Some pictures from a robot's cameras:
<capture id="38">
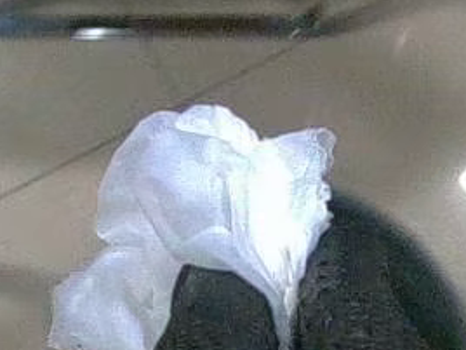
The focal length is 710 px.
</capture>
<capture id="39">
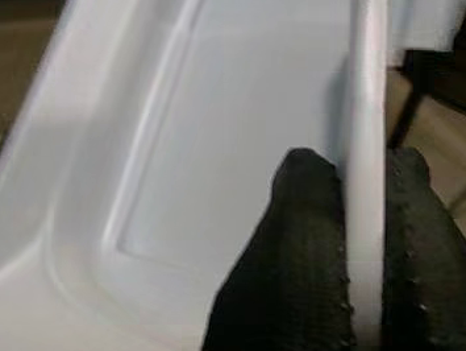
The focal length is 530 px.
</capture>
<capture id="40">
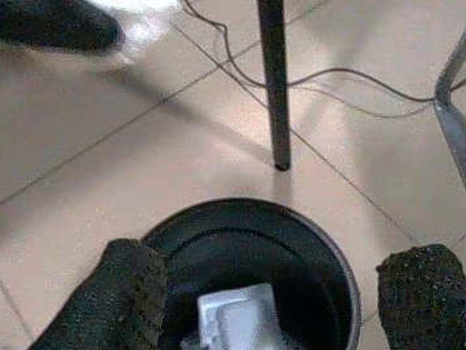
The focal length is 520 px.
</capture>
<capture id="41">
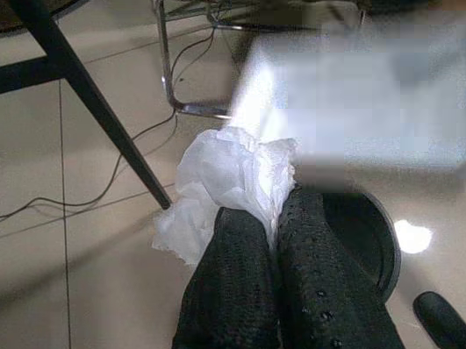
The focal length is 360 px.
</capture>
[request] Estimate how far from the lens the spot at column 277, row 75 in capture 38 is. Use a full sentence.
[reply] The spot at column 277, row 75 in capture 38 has a depth from the camera of 77 centimetres.
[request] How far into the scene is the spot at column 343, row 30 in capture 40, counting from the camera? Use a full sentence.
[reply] The spot at column 343, row 30 in capture 40 sits 100 centimetres from the camera.
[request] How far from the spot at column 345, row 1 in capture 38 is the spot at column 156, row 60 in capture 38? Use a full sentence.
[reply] The distance separating the spot at column 156, row 60 in capture 38 and the spot at column 345, row 1 in capture 38 is roughly 22 centimetres.
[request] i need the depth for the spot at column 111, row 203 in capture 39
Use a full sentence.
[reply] From where the picture was taken, the spot at column 111, row 203 in capture 39 is about 17 centimetres away.
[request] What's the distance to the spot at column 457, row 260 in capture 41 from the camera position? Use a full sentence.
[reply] From the lens, the spot at column 457, row 260 in capture 41 is about 71 centimetres away.
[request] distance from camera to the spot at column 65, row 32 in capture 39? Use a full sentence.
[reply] The spot at column 65, row 32 in capture 39 is at a depth of 16 centimetres.
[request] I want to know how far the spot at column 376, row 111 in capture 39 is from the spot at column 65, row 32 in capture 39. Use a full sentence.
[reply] The Euclidean distance from the spot at column 376, row 111 in capture 39 to the spot at column 65, row 32 in capture 39 measures 12 centimetres.
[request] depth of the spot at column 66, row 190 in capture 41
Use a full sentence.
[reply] The spot at column 66, row 190 in capture 41 is at a depth of 89 centimetres.
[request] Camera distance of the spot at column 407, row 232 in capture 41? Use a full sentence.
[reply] The spot at column 407, row 232 in capture 41 appears at a camera distance of 75 centimetres.
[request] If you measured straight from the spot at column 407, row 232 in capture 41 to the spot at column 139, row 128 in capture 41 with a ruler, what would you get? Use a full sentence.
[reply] The vector from the spot at column 407, row 232 in capture 41 to the spot at column 139, row 128 in capture 41 has a length of 70 centimetres.
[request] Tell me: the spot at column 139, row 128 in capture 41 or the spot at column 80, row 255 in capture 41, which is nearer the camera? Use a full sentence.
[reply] Checking the spot at column 139, row 128 in capture 41 against the spot at column 80, row 255 in capture 41, the one with less depth is the spot at column 80, row 255 in capture 41.
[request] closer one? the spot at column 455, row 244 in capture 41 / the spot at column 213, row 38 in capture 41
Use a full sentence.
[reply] Checking the spot at column 455, row 244 in capture 41 against the spot at column 213, row 38 in capture 41, the one with less depth is the spot at column 455, row 244 in capture 41.
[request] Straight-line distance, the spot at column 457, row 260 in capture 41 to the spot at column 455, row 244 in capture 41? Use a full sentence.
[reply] The vector from the spot at column 457, row 260 in capture 41 to the spot at column 455, row 244 in capture 41 has a length of 3 centimetres.
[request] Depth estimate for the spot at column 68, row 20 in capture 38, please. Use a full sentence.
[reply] The distance between the lens and the spot at column 68, row 20 in capture 38 is 81 centimetres.
